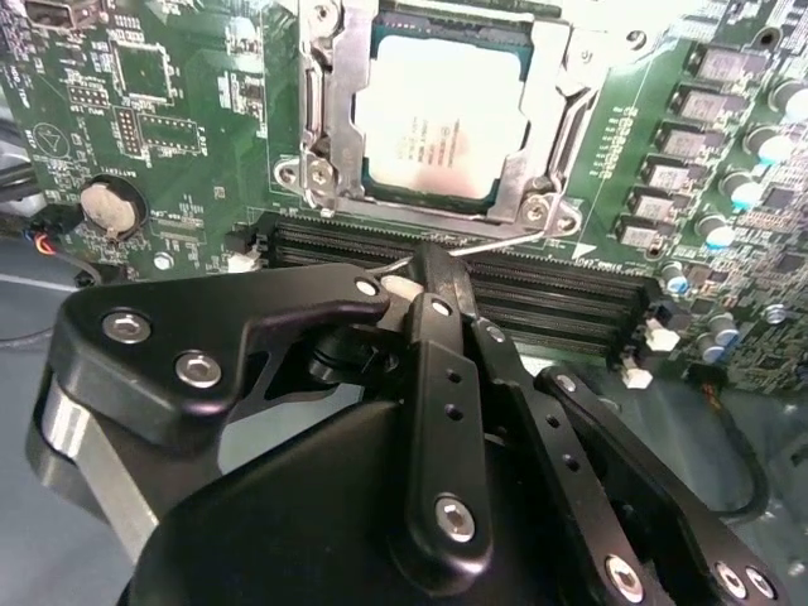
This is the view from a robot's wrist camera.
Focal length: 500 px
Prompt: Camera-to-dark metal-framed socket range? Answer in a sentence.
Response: From the lens, the dark metal-framed socket is about 6.1 inches away.

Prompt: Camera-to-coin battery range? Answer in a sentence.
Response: From the lens, the coin battery is about 7.1 inches away.

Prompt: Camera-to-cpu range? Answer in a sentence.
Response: From the lens, the cpu is about 5.7 inches away.

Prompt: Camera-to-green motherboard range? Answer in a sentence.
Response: From the lens, the green motherboard is about 6.4 inches away.

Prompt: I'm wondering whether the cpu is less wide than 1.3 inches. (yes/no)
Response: No

